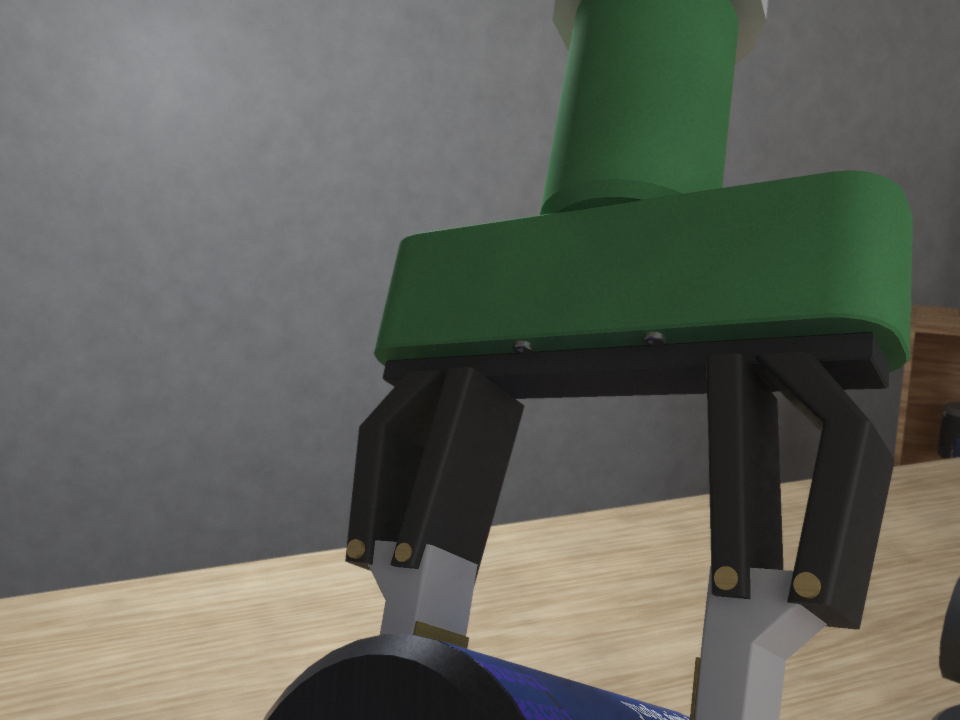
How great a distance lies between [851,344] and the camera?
19.3 cm

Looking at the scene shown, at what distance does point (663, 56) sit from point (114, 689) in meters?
0.642

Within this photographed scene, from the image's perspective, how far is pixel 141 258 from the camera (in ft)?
7.919

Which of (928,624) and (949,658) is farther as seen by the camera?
(928,624)

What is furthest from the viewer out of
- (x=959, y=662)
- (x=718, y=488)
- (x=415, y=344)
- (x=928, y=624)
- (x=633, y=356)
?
(x=928, y=624)

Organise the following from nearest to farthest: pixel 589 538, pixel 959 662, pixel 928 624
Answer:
1. pixel 959 662
2. pixel 928 624
3. pixel 589 538

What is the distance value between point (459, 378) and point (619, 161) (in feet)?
0.214

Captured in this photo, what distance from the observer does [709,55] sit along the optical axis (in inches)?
9.55

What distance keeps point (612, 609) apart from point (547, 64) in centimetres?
211.4

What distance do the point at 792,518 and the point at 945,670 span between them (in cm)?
43.2

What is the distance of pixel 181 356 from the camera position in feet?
8.211

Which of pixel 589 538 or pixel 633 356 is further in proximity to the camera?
pixel 589 538

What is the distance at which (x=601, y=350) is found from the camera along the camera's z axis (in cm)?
22.5

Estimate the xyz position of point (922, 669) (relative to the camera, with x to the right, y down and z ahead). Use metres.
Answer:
(0.336, 0.235, 0.725)

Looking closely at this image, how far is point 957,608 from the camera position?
55.9cm

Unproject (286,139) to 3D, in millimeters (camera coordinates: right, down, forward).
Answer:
(-500, -570, 2466)

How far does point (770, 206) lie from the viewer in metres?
0.207

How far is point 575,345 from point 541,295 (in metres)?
0.015

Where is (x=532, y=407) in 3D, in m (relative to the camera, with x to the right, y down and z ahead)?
(0.159, 0.144, 2.887)

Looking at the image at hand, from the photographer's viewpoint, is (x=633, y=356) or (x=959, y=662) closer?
(x=633, y=356)

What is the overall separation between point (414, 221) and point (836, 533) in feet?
8.207

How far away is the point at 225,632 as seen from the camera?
777 mm

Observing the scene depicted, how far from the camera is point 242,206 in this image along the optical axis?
2468 mm
